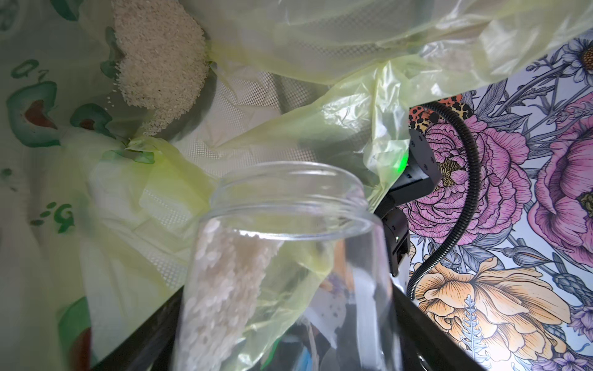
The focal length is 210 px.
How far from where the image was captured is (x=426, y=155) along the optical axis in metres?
0.234

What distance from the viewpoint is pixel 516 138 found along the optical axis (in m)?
0.510

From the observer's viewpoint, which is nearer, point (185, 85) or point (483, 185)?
point (185, 85)

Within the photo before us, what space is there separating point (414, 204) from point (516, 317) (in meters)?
0.337

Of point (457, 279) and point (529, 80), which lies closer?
point (529, 80)

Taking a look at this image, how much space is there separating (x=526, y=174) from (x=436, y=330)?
0.684 m

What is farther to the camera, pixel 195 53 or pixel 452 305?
pixel 452 305

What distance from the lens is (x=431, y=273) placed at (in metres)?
0.637

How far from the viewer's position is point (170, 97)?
25.9 centimetres

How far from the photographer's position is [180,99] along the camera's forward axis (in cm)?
26.6

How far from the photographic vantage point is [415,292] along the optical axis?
669 millimetres

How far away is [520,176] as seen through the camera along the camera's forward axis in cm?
50.8

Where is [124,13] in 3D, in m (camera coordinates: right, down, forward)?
(-0.163, -0.152, 0.203)

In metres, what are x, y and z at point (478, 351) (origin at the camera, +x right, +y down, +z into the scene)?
(0.526, 0.448, 0.578)

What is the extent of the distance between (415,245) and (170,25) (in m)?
0.764

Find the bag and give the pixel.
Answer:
[321,112]

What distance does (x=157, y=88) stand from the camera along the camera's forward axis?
248mm

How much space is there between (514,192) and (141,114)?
31.18 inches
